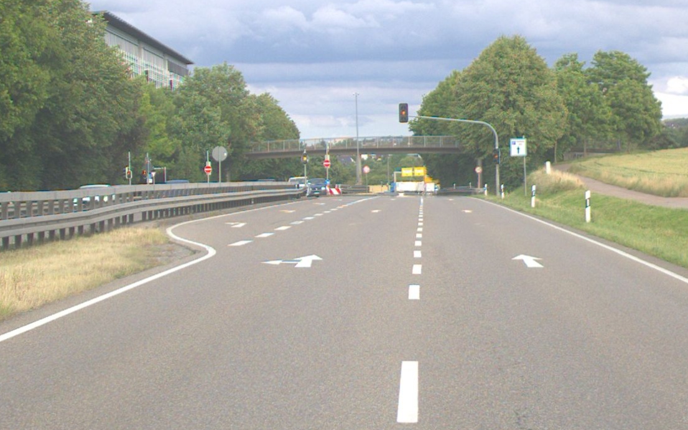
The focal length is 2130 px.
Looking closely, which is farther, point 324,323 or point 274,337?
point 324,323

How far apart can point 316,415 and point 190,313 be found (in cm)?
892

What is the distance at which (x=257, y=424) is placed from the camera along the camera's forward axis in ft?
41.4

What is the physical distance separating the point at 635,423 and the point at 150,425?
287cm

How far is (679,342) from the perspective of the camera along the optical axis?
728 inches

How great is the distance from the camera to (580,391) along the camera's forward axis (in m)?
14.4

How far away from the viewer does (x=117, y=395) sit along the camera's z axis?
46.4ft

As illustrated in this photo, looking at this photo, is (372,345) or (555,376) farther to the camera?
(372,345)

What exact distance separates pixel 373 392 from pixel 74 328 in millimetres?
6079

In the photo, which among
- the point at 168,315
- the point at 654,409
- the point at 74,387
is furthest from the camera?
the point at 168,315

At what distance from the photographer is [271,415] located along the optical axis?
42.5 ft

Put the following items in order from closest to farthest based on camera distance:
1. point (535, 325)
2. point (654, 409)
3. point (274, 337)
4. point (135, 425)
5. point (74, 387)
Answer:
point (135, 425) < point (654, 409) < point (74, 387) < point (274, 337) < point (535, 325)

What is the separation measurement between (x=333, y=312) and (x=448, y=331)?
2488mm

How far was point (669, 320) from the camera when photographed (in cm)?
2098

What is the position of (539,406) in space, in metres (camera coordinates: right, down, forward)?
(1.24, 1.21, 13.52)

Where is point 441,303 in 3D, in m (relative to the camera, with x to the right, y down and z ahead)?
(1.08, 0.97, 23.52)

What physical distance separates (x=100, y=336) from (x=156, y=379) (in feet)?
13.0

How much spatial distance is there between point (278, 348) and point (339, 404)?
13.5ft

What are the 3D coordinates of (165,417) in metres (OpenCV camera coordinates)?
(-1.08, 1.21, 12.88)

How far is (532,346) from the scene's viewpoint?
1795 cm

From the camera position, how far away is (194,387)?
1463 centimetres

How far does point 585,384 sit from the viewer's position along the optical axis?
14850 millimetres

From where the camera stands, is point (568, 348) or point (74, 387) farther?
point (568, 348)
